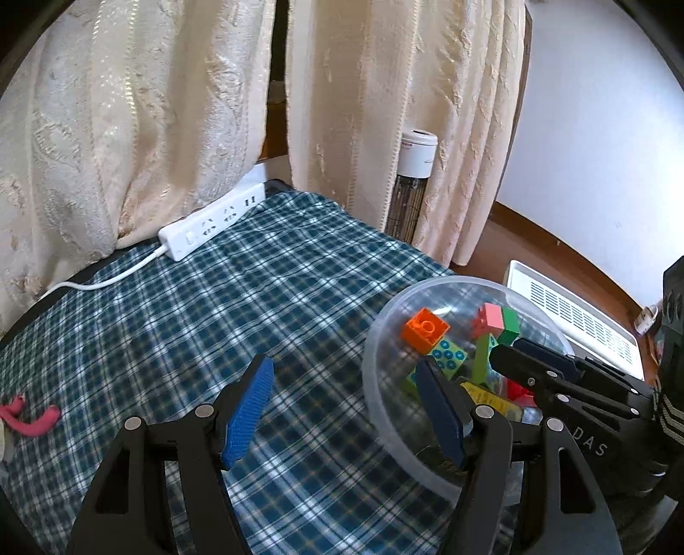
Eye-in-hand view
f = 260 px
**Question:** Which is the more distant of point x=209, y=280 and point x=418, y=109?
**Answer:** point x=418, y=109

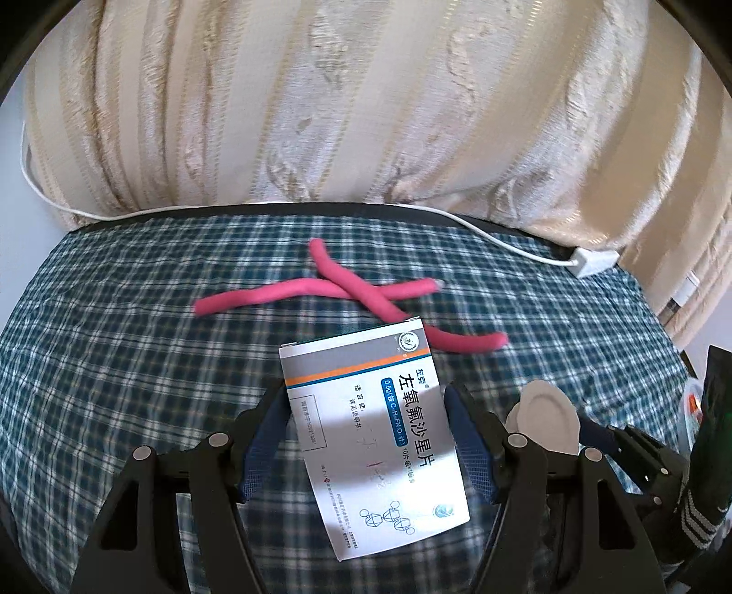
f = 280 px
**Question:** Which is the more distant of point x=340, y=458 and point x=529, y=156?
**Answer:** point x=529, y=156

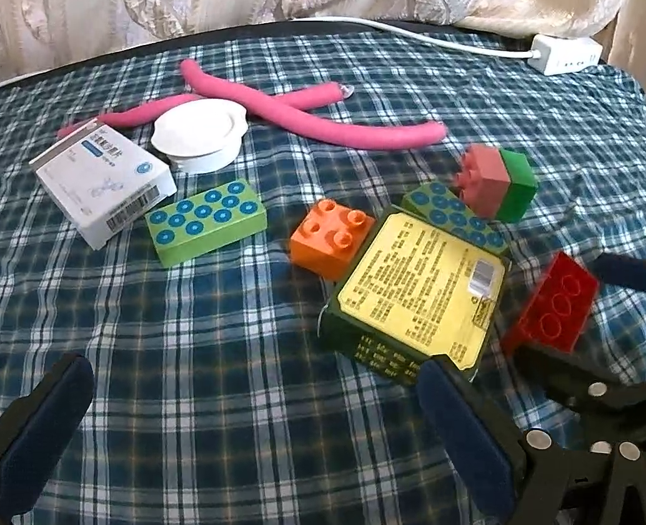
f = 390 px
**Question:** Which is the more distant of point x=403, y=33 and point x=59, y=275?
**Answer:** point x=403, y=33

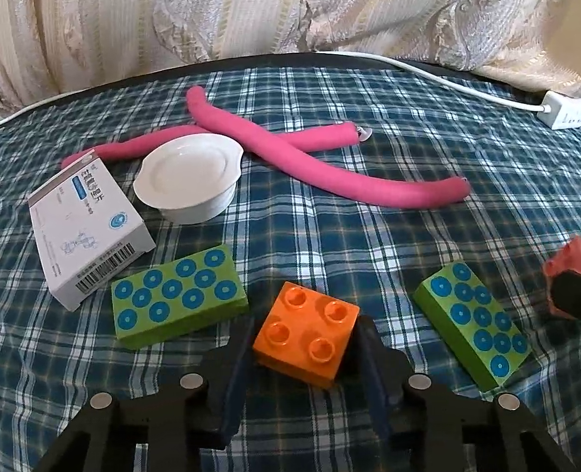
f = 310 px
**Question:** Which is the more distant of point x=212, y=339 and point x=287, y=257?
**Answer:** point x=287, y=257

